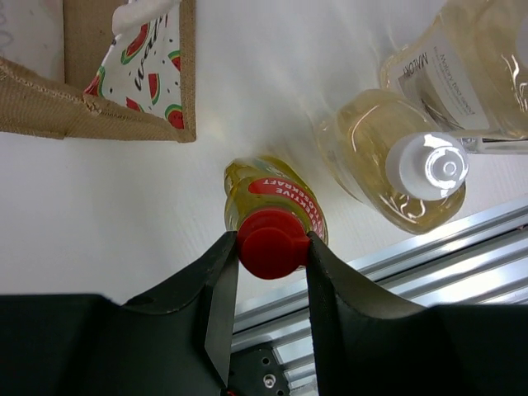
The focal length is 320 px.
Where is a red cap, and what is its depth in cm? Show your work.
Position in the image: (272, 241)
Opposite edges: (255, 211), (287, 275)
Size in the image = √((287 − 255)² + (275 − 211)²) = 72 px
Actual size ≈ 2.9 cm
Depth = focal length × actual size ÷ size in the image = 320 × 2.9 ÷ 72 = 12.9 cm
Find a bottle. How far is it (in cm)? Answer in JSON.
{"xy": [402, 168], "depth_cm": 13.9}
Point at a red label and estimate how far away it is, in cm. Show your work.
Position in the image: (270, 186)
Opposite edges: (259, 179), (323, 221)
Size in the image = √((323 − 259)² + (221 − 179)²) = 77 px
Actual size ≈ 4.2 cm
Depth = focal length × actual size ÷ size in the image = 320 × 4.2 ÷ 77 = 17.5 cm
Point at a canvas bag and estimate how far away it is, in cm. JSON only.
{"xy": [39, 106], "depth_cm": 22.6}
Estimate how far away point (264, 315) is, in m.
0.345
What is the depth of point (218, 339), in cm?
9.4
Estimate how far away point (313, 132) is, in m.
0.316
